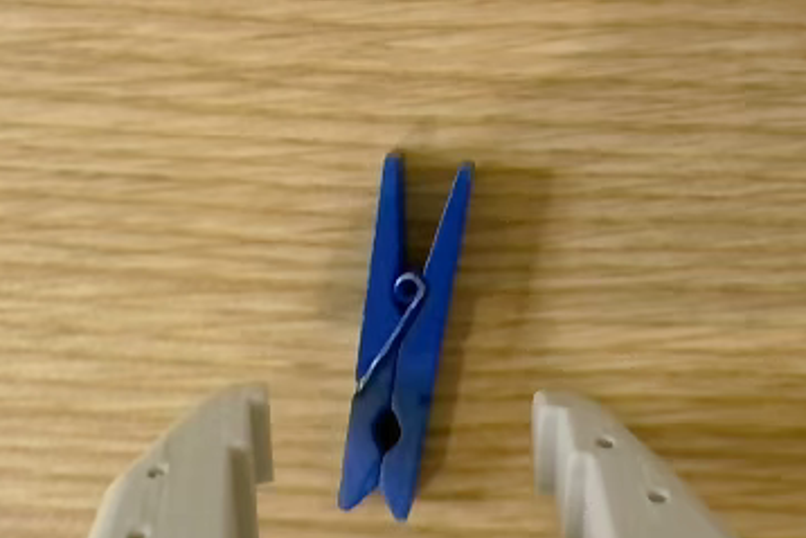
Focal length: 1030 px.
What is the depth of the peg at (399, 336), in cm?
12.4
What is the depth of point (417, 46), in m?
0.124
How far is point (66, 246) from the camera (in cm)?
13.0
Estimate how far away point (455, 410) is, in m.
0.131
